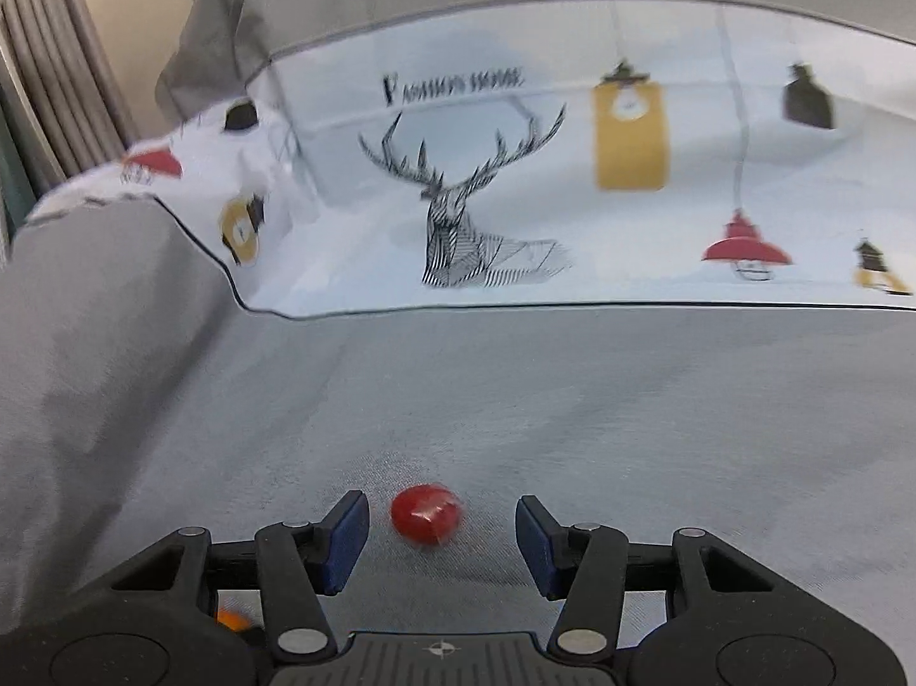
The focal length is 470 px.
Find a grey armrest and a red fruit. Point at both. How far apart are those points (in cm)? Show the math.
Grey armrest: pixel (68, 349), depth ≈ 23.1 cm
Red fruit: pixel (427, 515), depth ≈ 21.7 cm
Difference in the image plane ≈ 24.8 cm
Depth difference = 23.1 - 21.7 = 1.4 cm
Total distance = √(difference in the image plane² + depth difference²) = √(24.8² + 1.4²) = 24.8 cm
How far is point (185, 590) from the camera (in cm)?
6.5
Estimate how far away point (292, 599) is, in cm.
6.8
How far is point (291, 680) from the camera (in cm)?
4.9
